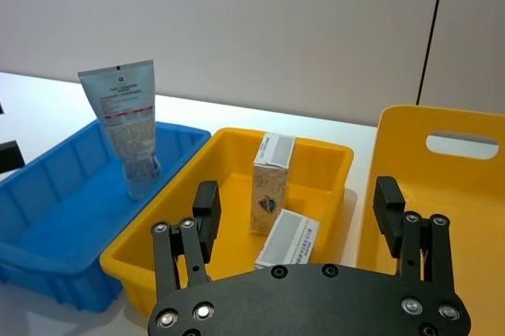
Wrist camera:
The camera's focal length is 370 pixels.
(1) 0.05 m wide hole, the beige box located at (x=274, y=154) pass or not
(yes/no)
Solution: Yes
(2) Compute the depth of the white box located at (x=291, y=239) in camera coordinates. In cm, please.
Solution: Looks like 26.6 cm.
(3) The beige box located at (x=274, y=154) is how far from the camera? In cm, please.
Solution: It's 36.2 cm away.
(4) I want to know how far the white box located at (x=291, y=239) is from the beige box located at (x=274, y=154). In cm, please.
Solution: Straight line: 11.4 cm.
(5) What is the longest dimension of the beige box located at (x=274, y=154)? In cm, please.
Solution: I make the beige box located at (x=274, y=154) about 10.8 cm.
